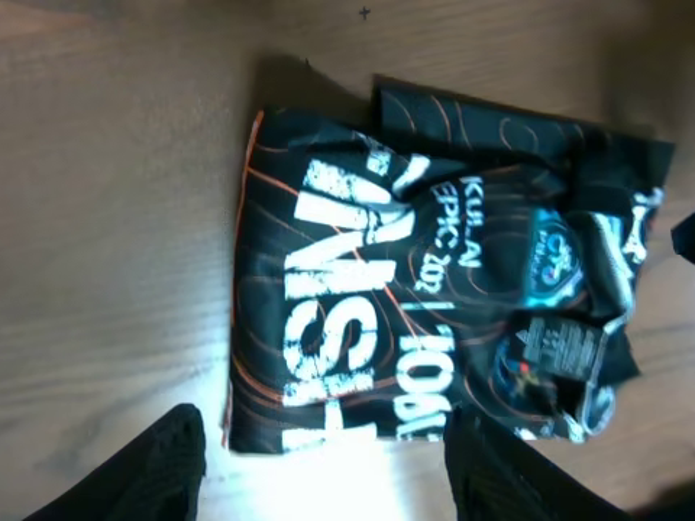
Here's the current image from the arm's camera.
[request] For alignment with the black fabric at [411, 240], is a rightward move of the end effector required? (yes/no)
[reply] yes
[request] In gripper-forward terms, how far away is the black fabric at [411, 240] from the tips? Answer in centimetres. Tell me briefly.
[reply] 15.2 cm ahead.
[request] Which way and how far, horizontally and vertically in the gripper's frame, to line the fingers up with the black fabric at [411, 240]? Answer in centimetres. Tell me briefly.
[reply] It's 4.4 cm to the right and 2.5 cm down.
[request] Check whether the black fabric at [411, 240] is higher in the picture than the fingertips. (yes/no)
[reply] Yes.
